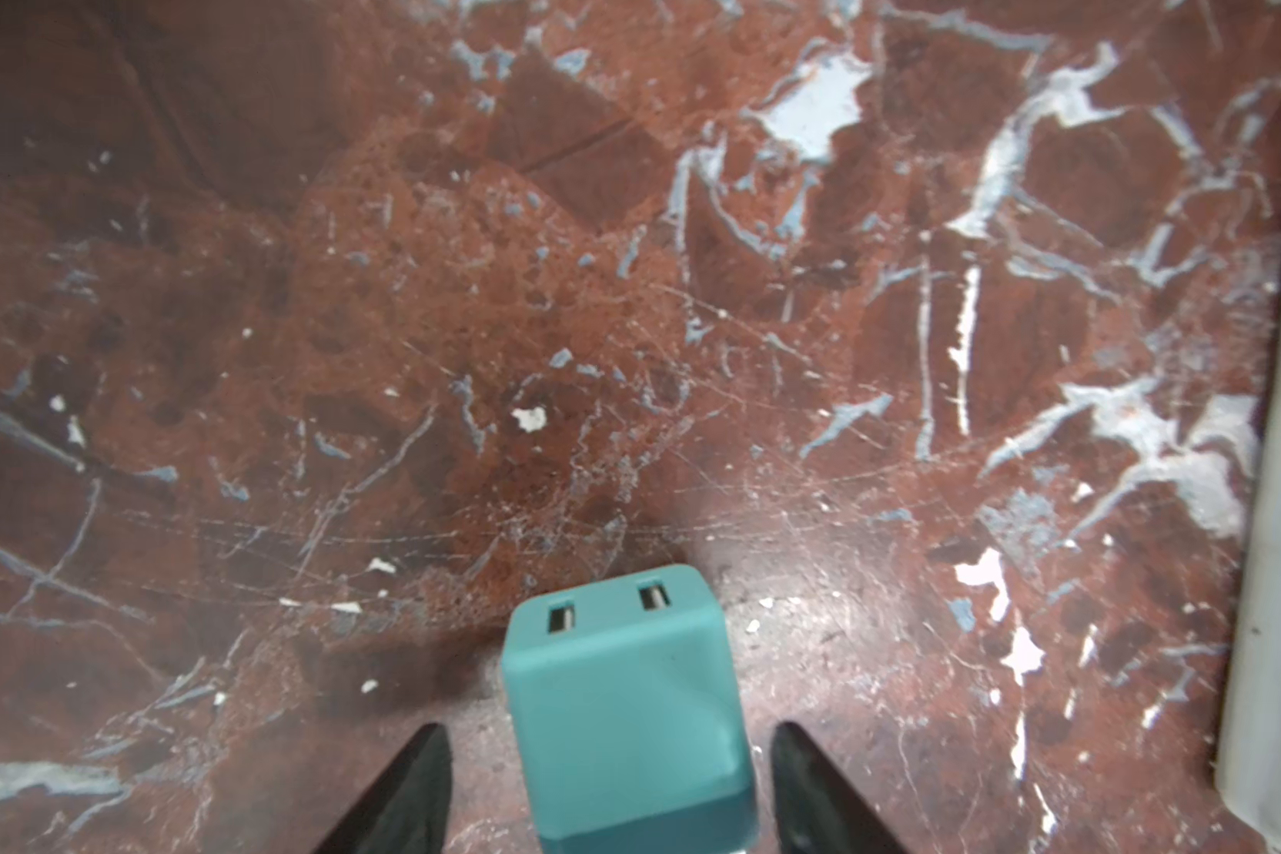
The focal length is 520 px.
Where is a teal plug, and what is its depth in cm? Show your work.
Location: (617, 655)
Edge pixels: (520, 753), (740, 706)
Size in the image = √((740 - 520)² + (753 - 706)²) = 225 px
Actual size ≈ 3.5 cm
Distance from the camera = focal length · actual size / size in the image = 520 · 3.5 / 225 = 8.1 cm
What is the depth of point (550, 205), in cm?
9.8
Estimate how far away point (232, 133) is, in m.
0.092
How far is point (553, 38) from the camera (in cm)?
9.4
